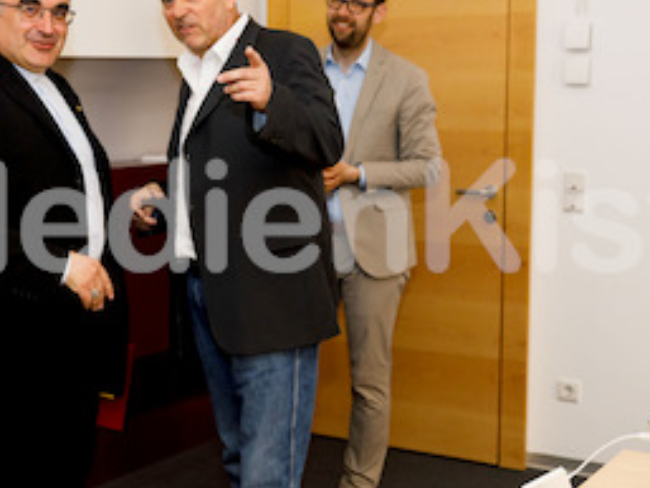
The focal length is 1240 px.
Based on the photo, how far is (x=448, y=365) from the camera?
492 cm

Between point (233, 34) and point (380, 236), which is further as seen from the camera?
point (380, 236)

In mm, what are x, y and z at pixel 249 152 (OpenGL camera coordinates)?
(-173, 208, -2827)

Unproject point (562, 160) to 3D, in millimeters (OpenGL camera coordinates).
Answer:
(880, 311, -4679)

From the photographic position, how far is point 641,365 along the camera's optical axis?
465 cm

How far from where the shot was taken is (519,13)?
15.3 feet

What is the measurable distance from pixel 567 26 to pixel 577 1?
97mm

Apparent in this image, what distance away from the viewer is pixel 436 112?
14.7ft

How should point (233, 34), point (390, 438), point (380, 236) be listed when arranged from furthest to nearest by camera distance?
1. point (390, 438)
2. point (380, 236)
3. point (233, 34)

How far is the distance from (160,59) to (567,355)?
199 centimetres

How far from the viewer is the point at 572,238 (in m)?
4.70

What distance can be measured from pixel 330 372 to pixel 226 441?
206cm

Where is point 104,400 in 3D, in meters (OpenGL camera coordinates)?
(-0.58, -0.41, -3.26)

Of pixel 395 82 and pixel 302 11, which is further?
pixel 302 11

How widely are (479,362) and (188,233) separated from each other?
2187 mm

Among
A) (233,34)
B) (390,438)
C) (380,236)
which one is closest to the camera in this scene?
(233,34)

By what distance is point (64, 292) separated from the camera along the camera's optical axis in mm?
2830

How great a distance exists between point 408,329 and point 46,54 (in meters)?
2.44

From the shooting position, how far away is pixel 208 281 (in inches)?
113

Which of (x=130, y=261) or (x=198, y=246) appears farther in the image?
(x=130, y=261)

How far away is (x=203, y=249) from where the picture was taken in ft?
9.49

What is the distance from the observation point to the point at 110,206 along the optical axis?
3102 millimetres

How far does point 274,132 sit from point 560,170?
232 centimetres
